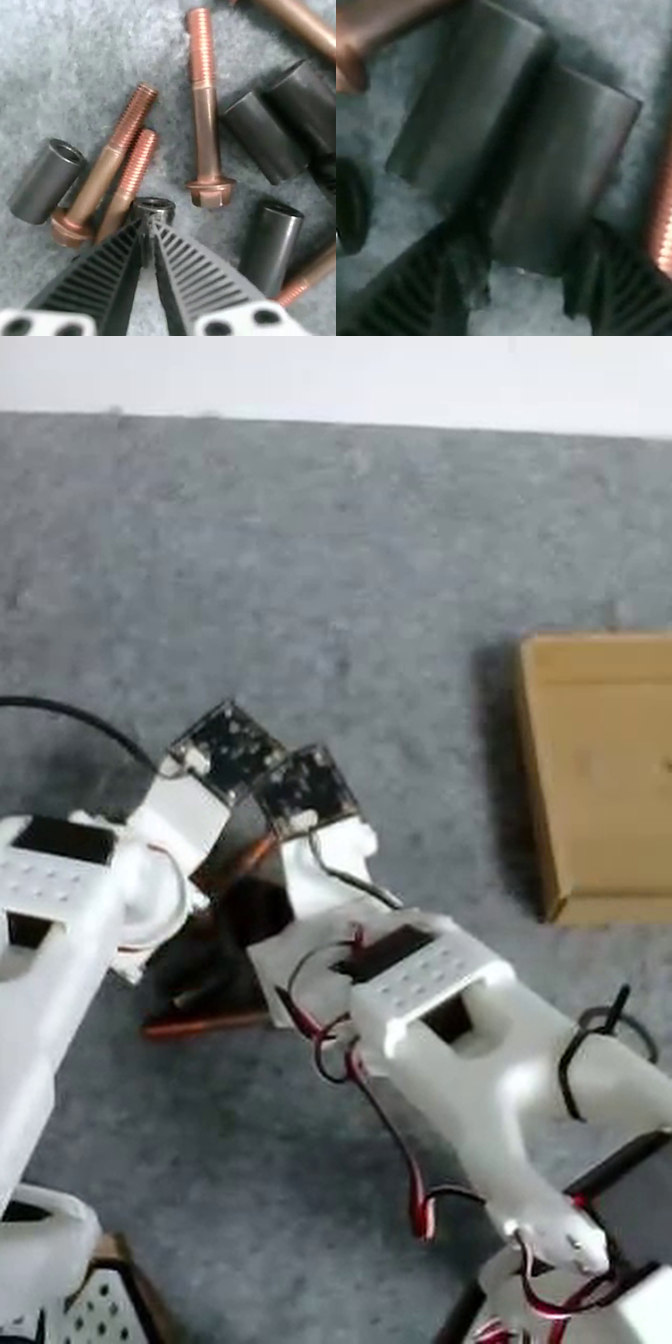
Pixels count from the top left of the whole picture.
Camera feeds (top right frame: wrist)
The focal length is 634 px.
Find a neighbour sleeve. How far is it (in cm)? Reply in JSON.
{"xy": [465, 107], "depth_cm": 11.4}
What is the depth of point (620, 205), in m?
0.13
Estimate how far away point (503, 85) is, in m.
0.11
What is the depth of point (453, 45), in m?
0.12
